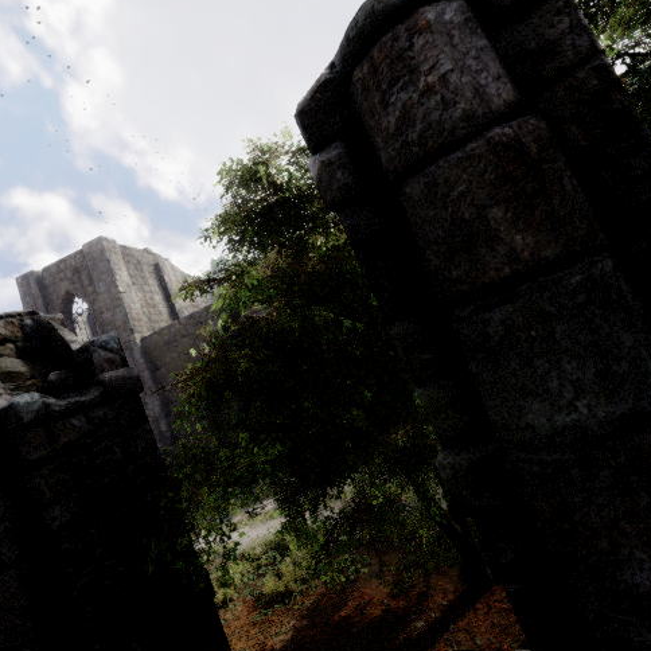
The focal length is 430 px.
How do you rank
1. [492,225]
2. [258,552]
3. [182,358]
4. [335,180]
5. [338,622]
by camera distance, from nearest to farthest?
[492,225], [335,180], [338,622], [258,552], [182,358]

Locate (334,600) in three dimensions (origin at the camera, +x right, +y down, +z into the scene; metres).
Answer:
(0.13, 5.09, 8.47)

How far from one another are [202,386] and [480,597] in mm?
5569

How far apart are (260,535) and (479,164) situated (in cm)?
1283

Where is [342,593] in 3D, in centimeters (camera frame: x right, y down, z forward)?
(28, 501, 855)

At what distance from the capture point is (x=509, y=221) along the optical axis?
1.67 meters

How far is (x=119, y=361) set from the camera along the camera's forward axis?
4.71 m

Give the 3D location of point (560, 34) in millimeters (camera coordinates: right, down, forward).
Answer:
(978, -1222, 1778)

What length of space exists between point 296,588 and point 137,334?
16768 millimetres

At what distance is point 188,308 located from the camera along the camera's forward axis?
29.6 m

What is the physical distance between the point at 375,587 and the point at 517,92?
8773 mm

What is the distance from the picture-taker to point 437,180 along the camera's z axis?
1.77 m

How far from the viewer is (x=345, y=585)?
881cm

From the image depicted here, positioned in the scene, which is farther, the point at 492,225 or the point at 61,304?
the point at 61,304

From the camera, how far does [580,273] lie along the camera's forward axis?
64.6 inches

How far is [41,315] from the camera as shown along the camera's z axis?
16.6 feet

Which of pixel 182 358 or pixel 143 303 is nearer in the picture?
pixel 182 358

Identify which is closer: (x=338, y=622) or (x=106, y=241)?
(x=338, y=622)

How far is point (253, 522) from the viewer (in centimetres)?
1360

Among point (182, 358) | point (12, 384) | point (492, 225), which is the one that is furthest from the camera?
point (182, 358)

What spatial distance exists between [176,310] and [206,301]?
19.7 feet

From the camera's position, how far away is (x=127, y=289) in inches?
894

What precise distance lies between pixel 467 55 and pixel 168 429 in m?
22.7
